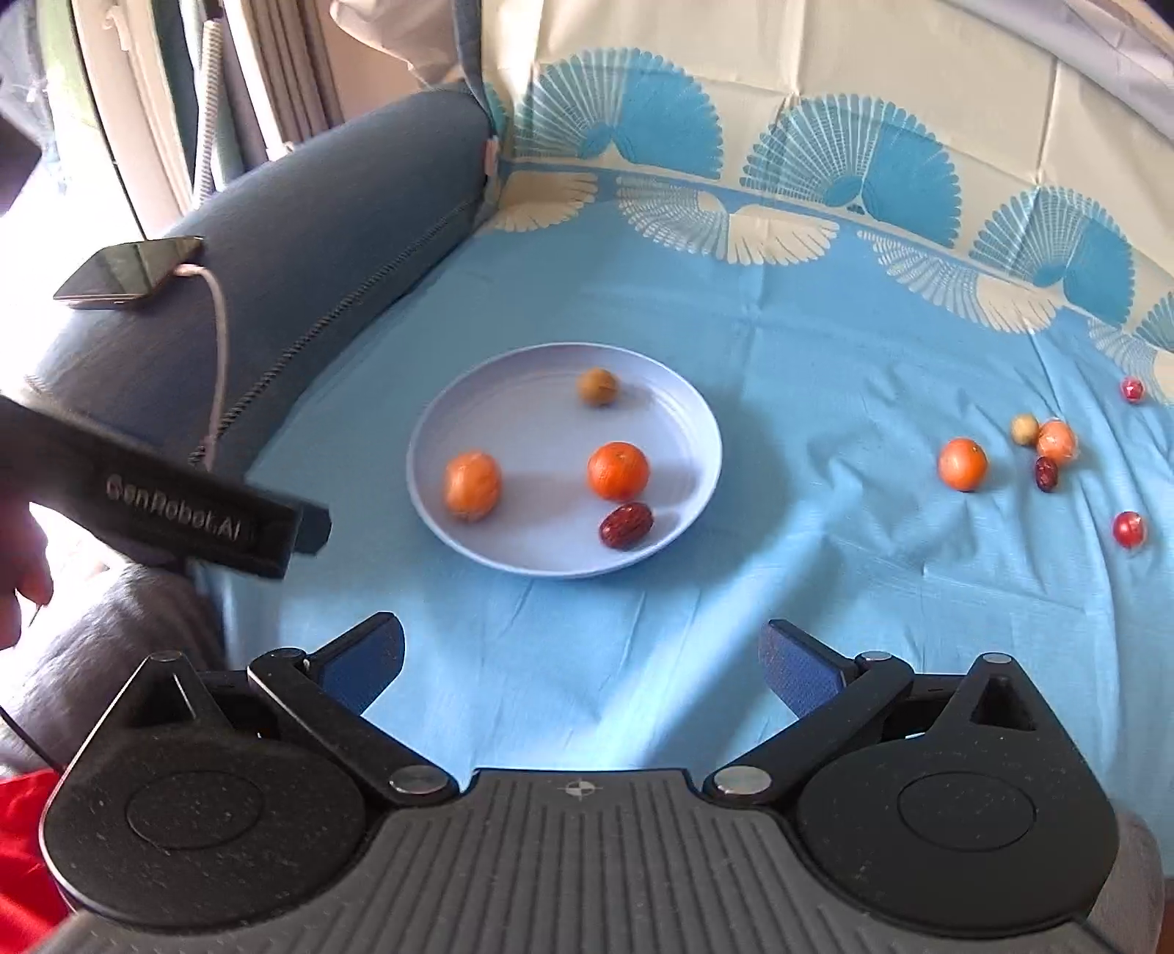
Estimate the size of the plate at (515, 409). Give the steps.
Actual span ≈ 19.3 cm
Opposite edges: (407, 460), (720, 460)
Span in pixels = 720 - 407 = 313 px
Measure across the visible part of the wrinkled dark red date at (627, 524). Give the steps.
Actual span ≈ 3.2 cm
Opposite edges: (603, 542), (649, 509)
Span in pixels = sqrt((649 - 603)^2 + (542 - 509)^2) = 57 px
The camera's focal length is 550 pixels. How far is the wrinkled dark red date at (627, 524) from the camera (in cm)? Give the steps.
Depth = focal length * actual span / span in pixels = 550 * 3.2 / 57 = 30.9 cm
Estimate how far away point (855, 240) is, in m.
0.524
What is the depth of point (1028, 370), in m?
0.395
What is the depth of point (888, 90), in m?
0.418
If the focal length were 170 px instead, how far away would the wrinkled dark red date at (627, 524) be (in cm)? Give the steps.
Depth = focal length * actual span / span in pixels = 170 * 3.2 / 57 = 9.5 cm
